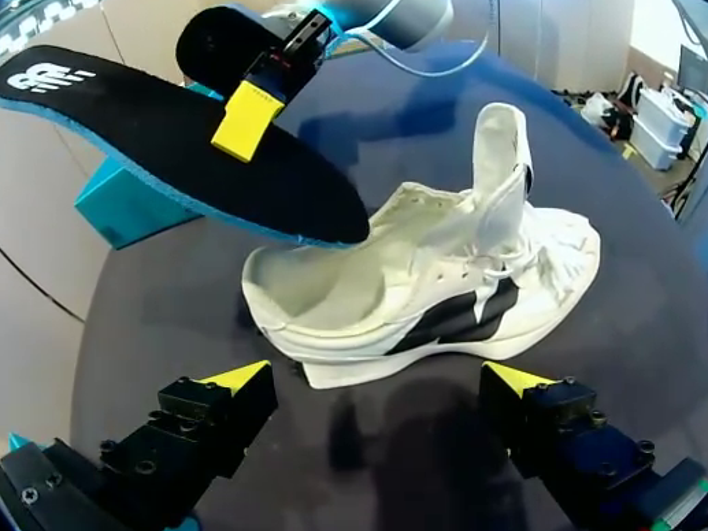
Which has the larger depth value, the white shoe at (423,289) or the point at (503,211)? It's the white shoe at (423,289).
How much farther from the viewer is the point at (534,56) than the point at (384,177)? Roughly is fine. 1.10 m more distance.
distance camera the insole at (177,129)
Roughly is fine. The camera is 0.10 m from the insole at (177,129).
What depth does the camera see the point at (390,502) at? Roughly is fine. Looks like 0.16 m.
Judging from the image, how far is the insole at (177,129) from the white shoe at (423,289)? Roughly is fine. It's about 0.14 m.
